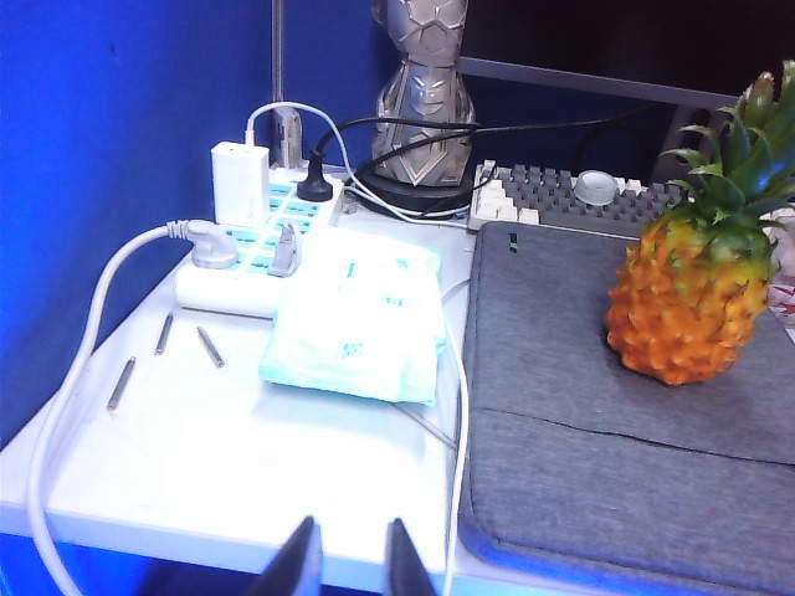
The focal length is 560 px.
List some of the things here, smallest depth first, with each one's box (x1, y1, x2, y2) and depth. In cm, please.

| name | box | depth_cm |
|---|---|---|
| white cable | [441, 320, 470, 596] | 29.8 |
| gray felt mat | [460, 224, 795, 594] | 32.9 |
| pineapple | [605, 61, 795, 385] | 37.4 |
| white tissue pack | [258, 227, 445, 405] | 38.5 |
| white cable | [26, 220, 229, 596] | 44.0 |
| white power strip | [175, 169, 343, 318] | 44.1 |
| white charger | [211, 142, 270, 227] | 49.5 |
| black monitor | [458, 0, 795, 109] | 55.6 |
| black power plug | [297, 149, 333, 202] | 59.0 |
| silver robot figurine | [371, 0, 475, 186] | 62.2 |
| white round cap | [574, 170, 619, 206] | 65.3 |
| gray keyboard | [468, 161, 682, 237] | 65.9 |

